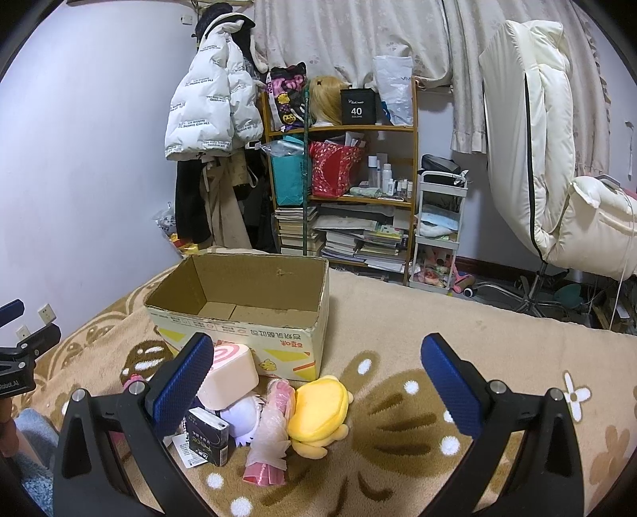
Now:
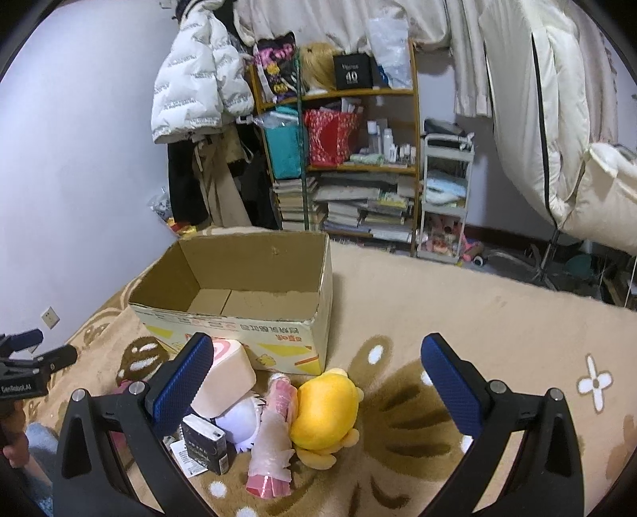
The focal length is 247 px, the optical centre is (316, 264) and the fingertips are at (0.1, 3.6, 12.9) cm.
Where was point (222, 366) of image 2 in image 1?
[231, 365]
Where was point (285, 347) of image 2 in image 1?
[287, 352]
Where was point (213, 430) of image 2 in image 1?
[218, 421]
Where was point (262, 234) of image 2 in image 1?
[269, 255]
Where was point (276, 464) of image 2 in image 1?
[273, 454]
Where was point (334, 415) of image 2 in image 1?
[327, 412]
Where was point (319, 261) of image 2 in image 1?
[319, 283]
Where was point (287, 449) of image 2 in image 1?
[284, 441]
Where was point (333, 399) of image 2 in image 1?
[327, 399]
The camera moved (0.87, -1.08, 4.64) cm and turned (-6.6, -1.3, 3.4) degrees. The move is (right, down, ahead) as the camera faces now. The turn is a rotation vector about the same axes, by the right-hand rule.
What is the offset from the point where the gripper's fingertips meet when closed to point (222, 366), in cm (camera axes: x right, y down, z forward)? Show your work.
Match in image 1: (231, 365)
Lens distortion: noticeable, but triangulation still works here
Without the rotation = (231, 365) rotated by (6.6, 1.3, -3.4) degrees = (245, 337)
Parallax in y = 337 - 366 = -29 px
Pixels from centre = 337 - 264 = 73 px
Depth = (focal length * move down - pixels from centre * move ahead) / parallax = (247 * (-1.08) - 73 * 4.64) / (-29) = (-266.76 - 338.72) / (-29) = -605.48 / (-29) = 20.9 cm
Right of the camera: about -9.0 cm
Down from the camera: about 9.9 cm
From the fingertips = (right, down, depth) - fingertips = (-9.0, 9.9, 20.9) - (0.1, 3.6, 12.9) = (-9.1, 6.3, 8.0) cm
Would closing now pinch that exact spot? no
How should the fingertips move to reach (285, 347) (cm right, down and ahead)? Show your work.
Match in image 1: (287, 352)
Lens distortion: too large to triangulate
Estimated depth: about 23.7 cm
Right of the camera: about -3.2 cm
Down from the camera: about 8.4 cm
From the fingertips = (right, down, depth) - fingertips = (-3.2, 8.4, 23.7) - (0.1, 3.6, 12.9) = (-3.3, 4.8, 10.8) cm
Would closing now pinch that exact spot? no
